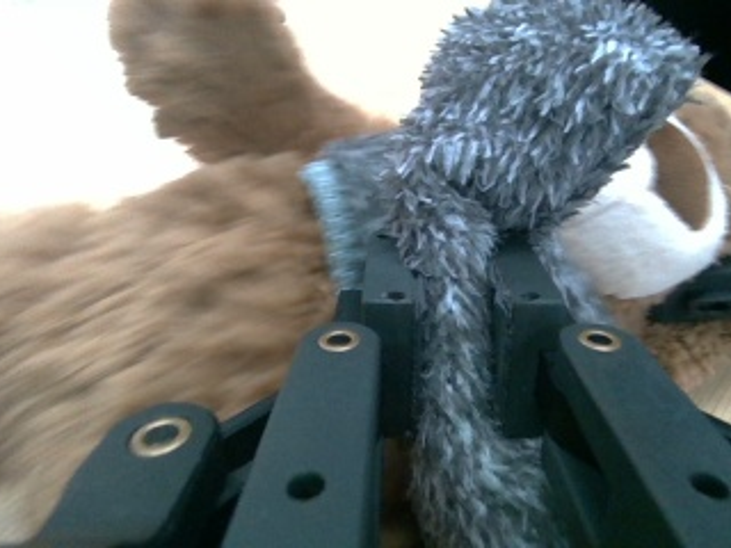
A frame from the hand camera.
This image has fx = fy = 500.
**How far away from the viewer does the grey fuzzy scarf located at (544, 103) sit?
A: 12.6 centimeters
B: 9.0 centimeters**
B: 9.0 centimeters

**What's the camera depth reading for the spot at (670, 334)?
A: 16.9 centimeters
B: 36.7 centimeters
C: 79.4 centimeters
D: 7.8 centimeters**
A: 16.9 centimeters

**how far is it the grey fuzzy scarf located at (544, 103) to the spot at (704, 387)
A: 39.4 centimeters
B: 18.1 centimeters
C: 85.7 centimeters**
B: 18.1 centimeters

**What's the distance to the spot at (704, 387) from the camera position?
A: 9.3 centimeters
B: 20.4 centimeters**
B: 20.4 centimeters

**Checking: how far is the spot at (519, 183) from my camera right now?
A: 18.1 centimeters
B: 9.5 centimeters**
B: 9.5 centimeters

**Give me the range from the camera to the spot at (304, 432).
A: 3.4 centimeters
B: 6.0 centimeters**
B: 6.0 centimeters

**how far is it the spot at (304, 432) to the spot at (670, 334)
A: 7.7 centimeters
B: 16.1 centimeters**
B: 16.1 centimeters

**Depth-wise, which is further back, the spot at (314, 30) or the spot at (549, 71)?
A: the spot at (549, 71)
B: the spot at (314, 30)**
B: the spot at (314, 30)

